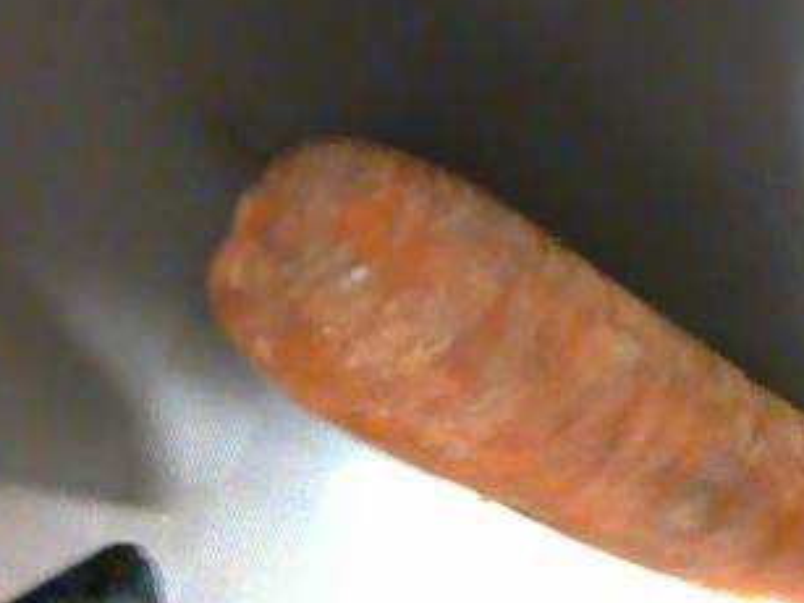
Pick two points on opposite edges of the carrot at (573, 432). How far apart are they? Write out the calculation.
True span ≈ 2.6 cm
Opposite edges: (528, 515), (643, 305)
Apparent span = √((643 − 528)² + (515 − 305)²) = 239 px
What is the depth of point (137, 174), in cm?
9.2
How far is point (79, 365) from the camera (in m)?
0.099
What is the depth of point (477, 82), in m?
0.091
